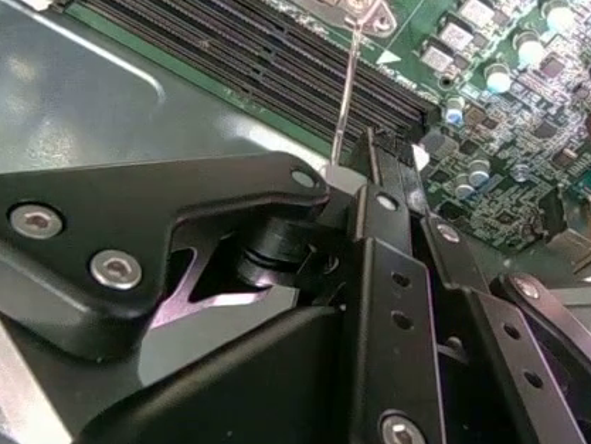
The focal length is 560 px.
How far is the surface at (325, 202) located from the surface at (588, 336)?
60 millimetres

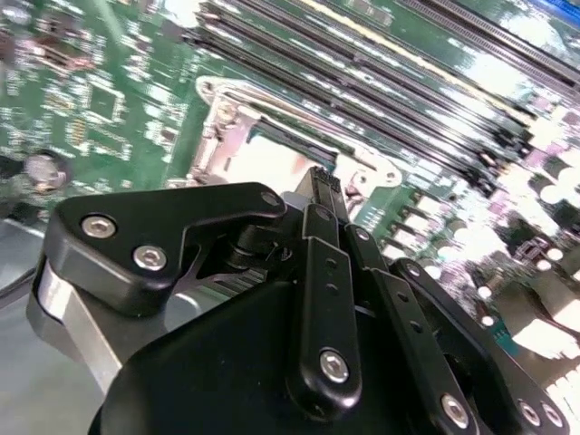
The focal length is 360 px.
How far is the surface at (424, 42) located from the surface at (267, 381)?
139 millimetres

